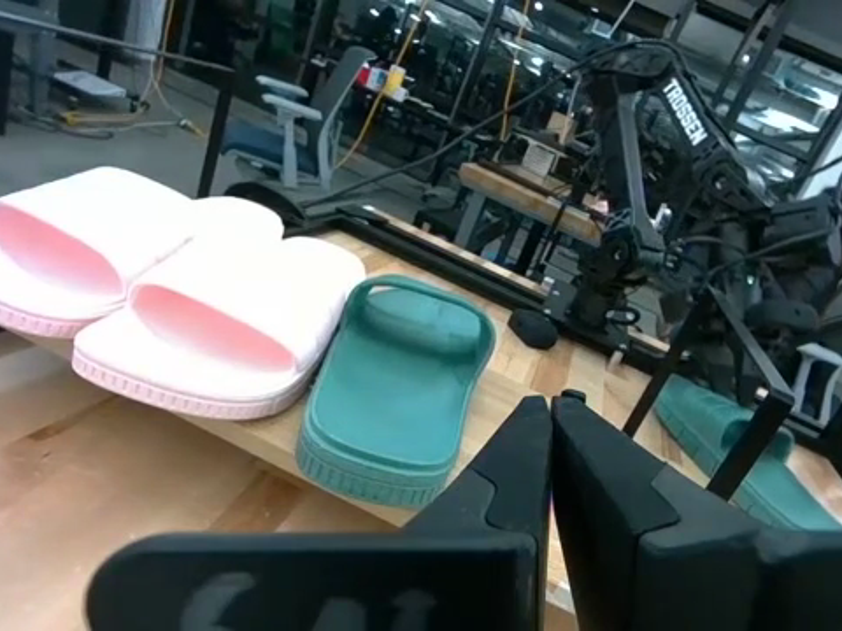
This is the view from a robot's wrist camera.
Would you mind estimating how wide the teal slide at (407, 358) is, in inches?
3.2 in.
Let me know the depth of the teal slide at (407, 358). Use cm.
33.6 cm.
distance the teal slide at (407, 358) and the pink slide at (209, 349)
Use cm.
10.6 cm.
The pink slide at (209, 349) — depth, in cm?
28.9 cm.
